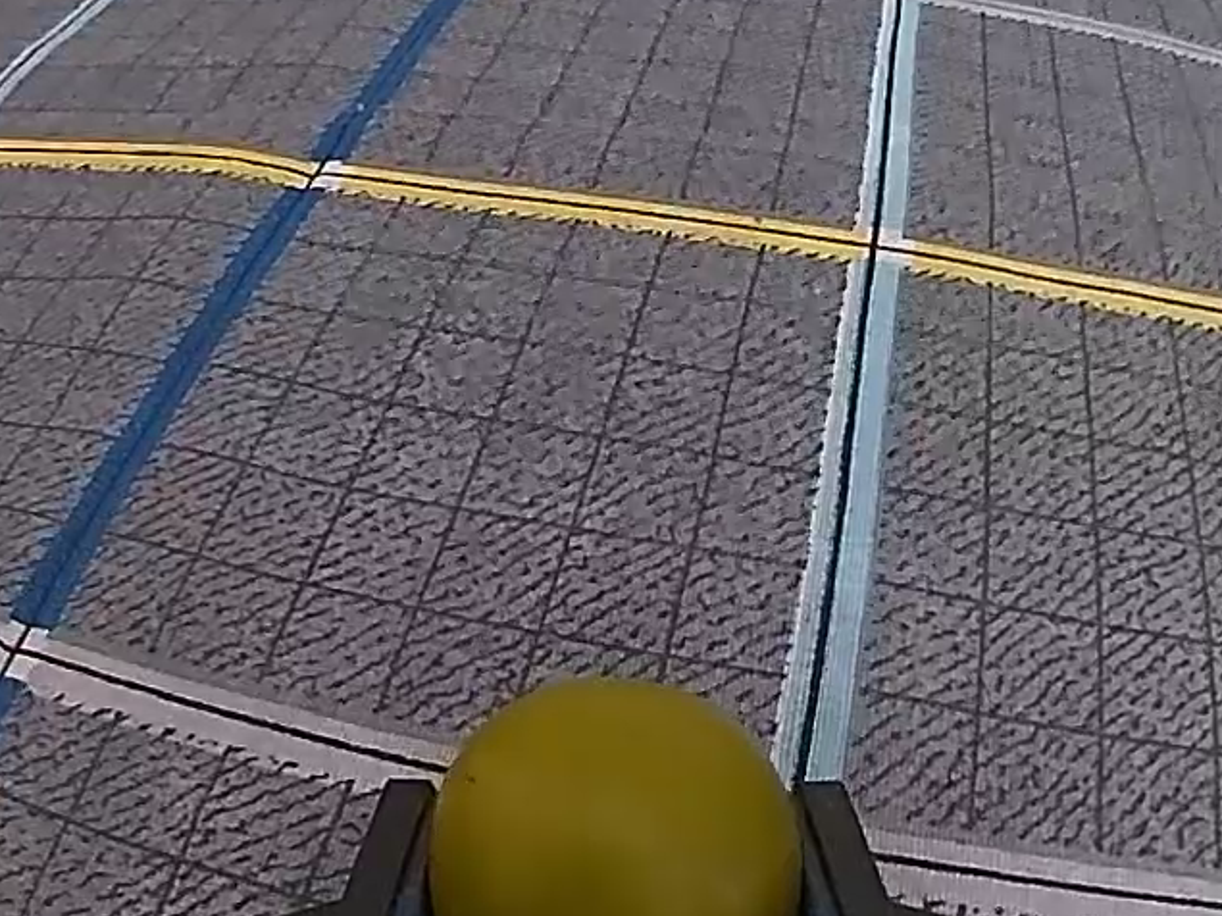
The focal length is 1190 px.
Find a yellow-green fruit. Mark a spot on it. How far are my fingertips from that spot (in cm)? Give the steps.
Where the fingertips would meet: at (621, 845), depth: about 12.9 cm
Yellow-green fruit: at (616, 872), depth: about 9.4 cm
Forward = object depth - fingertip depth = 9.4 - 12.9 = -3.5 cm
Right of the fingertips: about -0.1 cm
Down from the fingertips: about -0.8 cm
Distance = sqrt(forward^2 + right^2 + down^2) = sqrt((-3.5)^2 + (-0.1)^2 + (-0.8)^2) = 3.6 cm
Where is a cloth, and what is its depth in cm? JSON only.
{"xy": [1007, 439], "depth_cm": 16.6}
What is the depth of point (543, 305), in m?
0.19
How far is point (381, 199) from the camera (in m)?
0.21
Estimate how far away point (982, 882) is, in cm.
12.4
